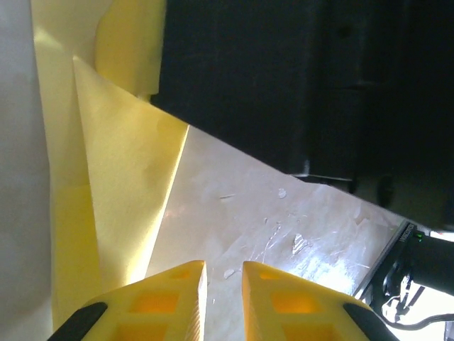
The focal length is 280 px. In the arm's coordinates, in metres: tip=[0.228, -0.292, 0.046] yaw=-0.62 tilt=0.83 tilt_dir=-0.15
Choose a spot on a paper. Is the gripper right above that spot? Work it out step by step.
Paper: pixel (121, 177)
Spot straight below the gripper: (171, 248)
Offset right in the picture ≈ -0.020 m
Offset up in the picture ≈ 0.031 m
Picture right, in the arm's axes = (cos(yaw), sin(yaw)) = (cos(-0.62), sin(-0.62)) = (0.814, -0.581)
Picture up, in the arm's axes = (-sin(yaw), cos(yaw)) = (0.581, 0.814)
Move = offset right · picture right + offset up · picture up = -0.020 · (0.814, -0.581) + 0.031 · (0.581, 0.814) = (0.002, 0.037) m
Target = tip + move = (0.228, -0.292) + (0.002, 0.037) = (0.230, -0.255) m
Length of the move = √(0.002² + 0.037²) = 0.037 m
Lined up (within 0.02 m)? 0.037 ≥ 0.02, so no
